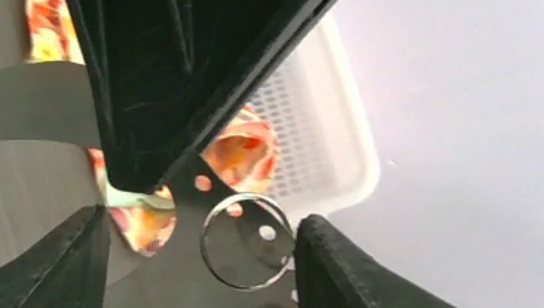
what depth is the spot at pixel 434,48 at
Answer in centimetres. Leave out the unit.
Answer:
73.4
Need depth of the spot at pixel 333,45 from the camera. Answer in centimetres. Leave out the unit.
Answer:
69.6
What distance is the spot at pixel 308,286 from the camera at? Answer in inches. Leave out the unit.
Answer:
4.7
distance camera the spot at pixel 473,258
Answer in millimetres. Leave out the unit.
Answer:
723
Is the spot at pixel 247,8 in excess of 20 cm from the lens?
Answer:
no
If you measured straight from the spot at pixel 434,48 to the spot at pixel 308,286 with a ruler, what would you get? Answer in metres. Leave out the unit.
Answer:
0.654
